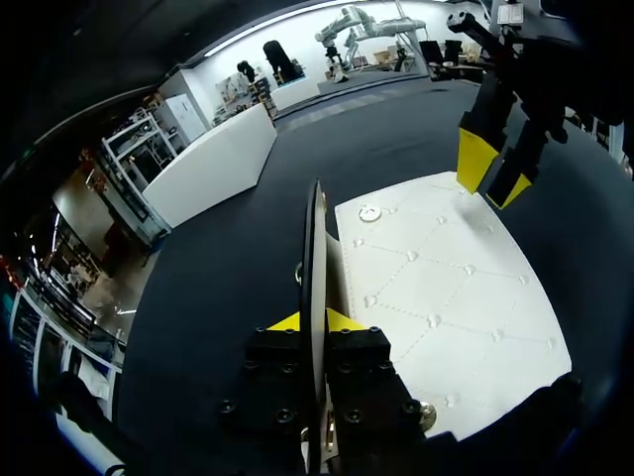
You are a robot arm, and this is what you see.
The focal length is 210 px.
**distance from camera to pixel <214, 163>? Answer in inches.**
15.6

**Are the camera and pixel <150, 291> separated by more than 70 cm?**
no

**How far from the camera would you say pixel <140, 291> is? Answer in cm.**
214.1

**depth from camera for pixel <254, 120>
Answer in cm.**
52.3

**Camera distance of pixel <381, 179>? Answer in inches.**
11.7

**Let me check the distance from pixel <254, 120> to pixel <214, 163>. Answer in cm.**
22.1

